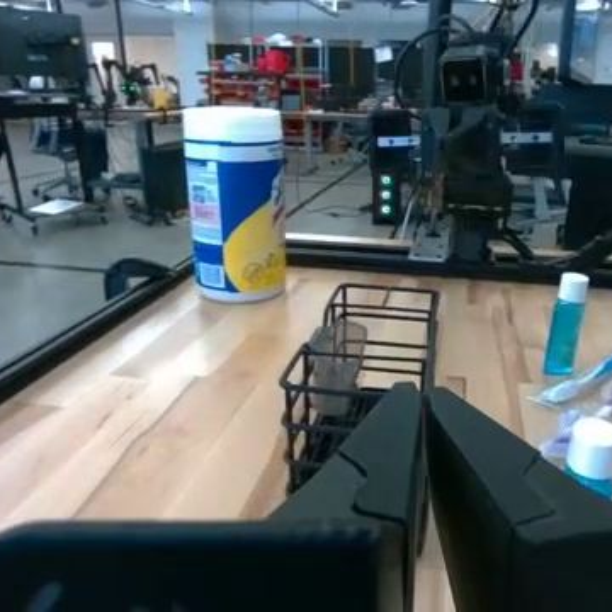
[request] Is moving the gripper left a move away from the white cap located at (595, 442)? Format: JSON
[reply] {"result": true}
[request] In this gripper-camera shot, is the small blue bottle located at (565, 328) positioned within 30 centimeters of the fingertips, measured point to point? Format: JSON
[reply] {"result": false}
[request] With respect to the white cap located at (595, 442), where is the small blue bottle in depth from the camera: farther or closer? Format: JSON
[reply] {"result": "farther"}
[request] When the white cap located at (595, 442) is moved to the small blue bottle, is the motion up or down in the image? Format: JSON
[reply] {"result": "up"}
